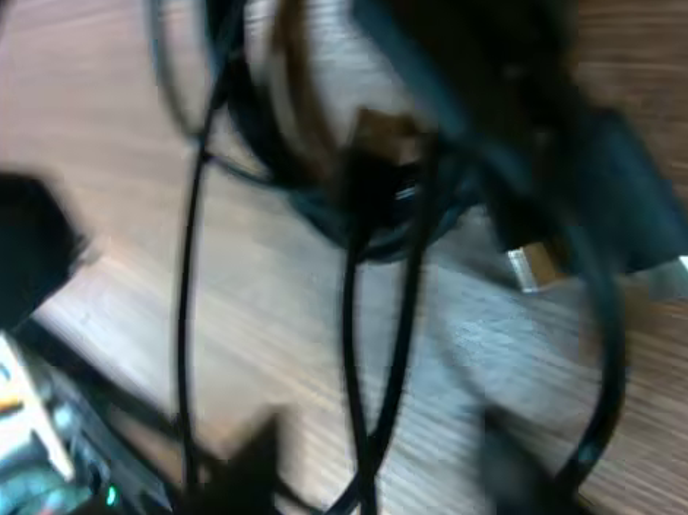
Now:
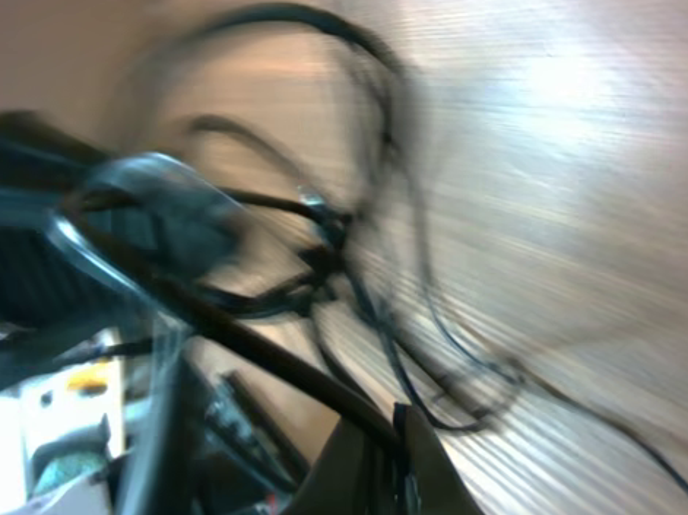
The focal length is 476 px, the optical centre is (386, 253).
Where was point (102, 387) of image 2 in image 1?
[17, 406]
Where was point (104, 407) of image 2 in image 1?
[28, 423]
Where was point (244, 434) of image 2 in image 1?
[104, 472]
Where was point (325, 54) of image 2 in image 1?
out of view
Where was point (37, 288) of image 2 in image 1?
moved
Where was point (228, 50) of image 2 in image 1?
out of view
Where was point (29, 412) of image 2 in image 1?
out of view
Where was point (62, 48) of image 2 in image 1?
out of view
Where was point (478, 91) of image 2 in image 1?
out of view
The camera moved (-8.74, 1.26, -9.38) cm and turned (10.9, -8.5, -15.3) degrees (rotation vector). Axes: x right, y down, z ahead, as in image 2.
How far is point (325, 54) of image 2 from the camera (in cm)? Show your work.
In image 1: out of view, so can't triangulate
Estimated depth ~ 39.3 cm
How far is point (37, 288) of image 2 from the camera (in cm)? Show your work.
In image 1: it moved, so can't triangulate
Estimated depth ~ 12.1 cm
